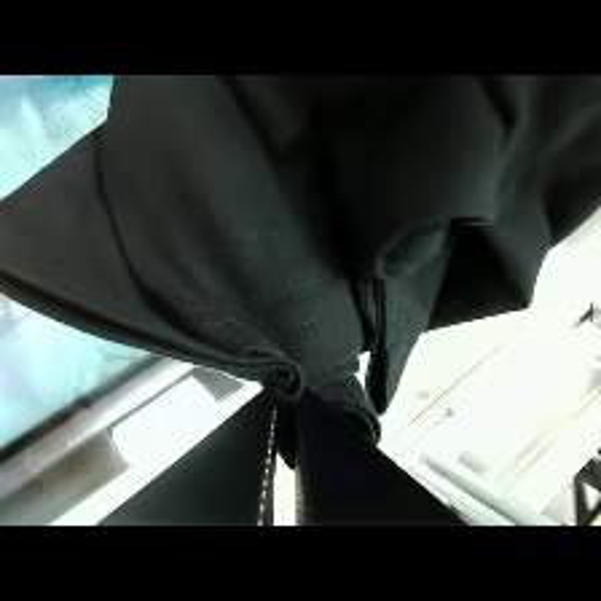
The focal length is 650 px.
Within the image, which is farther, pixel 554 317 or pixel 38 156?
pixel 554 317

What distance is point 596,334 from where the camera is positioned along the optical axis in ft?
1.42

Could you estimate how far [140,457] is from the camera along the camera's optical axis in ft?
0.86

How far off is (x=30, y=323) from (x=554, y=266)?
307 millimetres

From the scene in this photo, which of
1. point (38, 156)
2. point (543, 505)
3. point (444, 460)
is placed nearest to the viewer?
point (38, 156)

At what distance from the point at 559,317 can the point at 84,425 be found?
11.67 inches

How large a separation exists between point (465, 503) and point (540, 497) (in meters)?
0.19

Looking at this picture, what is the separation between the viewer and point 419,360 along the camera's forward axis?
0.35 metres

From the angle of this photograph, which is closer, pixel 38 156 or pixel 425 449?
pixel 38 156

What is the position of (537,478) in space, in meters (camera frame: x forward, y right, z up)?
(0.464, 0.186, -0.121)

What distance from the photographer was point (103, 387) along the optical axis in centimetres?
24.5

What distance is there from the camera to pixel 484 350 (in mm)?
379

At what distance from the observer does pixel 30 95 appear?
0.646 feet

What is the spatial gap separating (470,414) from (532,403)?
0.08 meters

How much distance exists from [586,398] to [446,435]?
181mm

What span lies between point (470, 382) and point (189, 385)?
185 mm

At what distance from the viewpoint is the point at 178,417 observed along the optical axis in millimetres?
266

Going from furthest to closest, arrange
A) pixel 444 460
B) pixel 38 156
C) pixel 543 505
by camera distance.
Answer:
pixel 543 505, pixel 444 460, pixel 38 156

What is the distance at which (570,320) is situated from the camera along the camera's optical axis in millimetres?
405

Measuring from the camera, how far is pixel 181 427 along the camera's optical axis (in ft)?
0.88

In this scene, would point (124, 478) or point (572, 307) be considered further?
point (572, 307)

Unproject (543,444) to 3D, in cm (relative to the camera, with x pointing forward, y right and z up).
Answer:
(46.0, 18.8, -9.5)

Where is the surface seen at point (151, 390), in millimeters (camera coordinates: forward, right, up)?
(256, -51, -32)
